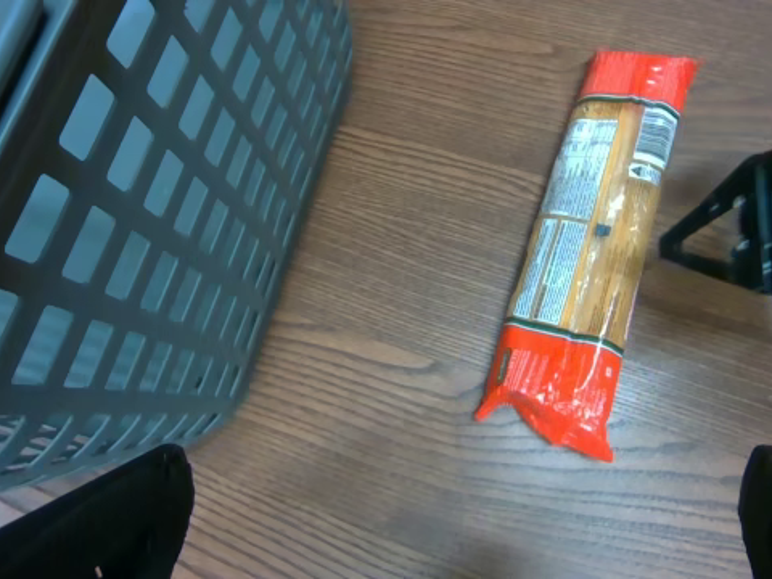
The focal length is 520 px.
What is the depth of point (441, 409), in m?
0.359
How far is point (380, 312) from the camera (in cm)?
38.1
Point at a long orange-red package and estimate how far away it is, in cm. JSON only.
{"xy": [554, 377], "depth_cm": 32.5}
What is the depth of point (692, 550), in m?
0.326
